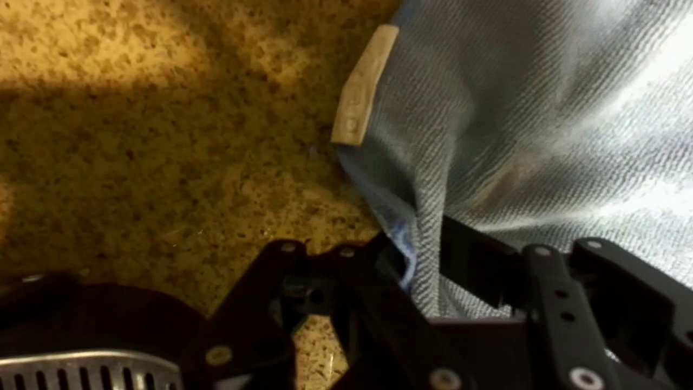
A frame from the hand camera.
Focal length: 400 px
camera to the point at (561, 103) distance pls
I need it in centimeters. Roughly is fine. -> 16cm.
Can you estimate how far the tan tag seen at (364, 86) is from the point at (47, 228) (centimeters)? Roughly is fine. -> 15cm.
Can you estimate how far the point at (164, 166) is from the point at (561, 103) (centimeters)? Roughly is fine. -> 16cm.
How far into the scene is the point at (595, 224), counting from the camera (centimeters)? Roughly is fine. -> 16cm.
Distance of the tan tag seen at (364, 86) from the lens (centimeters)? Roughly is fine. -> 16cm.
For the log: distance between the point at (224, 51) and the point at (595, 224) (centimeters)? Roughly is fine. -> 17cm.
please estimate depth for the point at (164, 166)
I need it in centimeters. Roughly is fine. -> 16cm.
